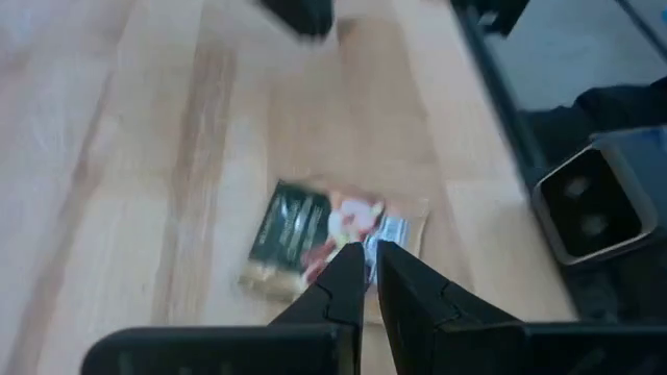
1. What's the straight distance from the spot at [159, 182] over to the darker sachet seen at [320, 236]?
8.3 cm
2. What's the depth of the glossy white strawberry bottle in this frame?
not in frame
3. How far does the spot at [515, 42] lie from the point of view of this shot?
155.3 cm
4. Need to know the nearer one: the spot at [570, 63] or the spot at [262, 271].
the spot at [262, 271]
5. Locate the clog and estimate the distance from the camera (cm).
no clog in view
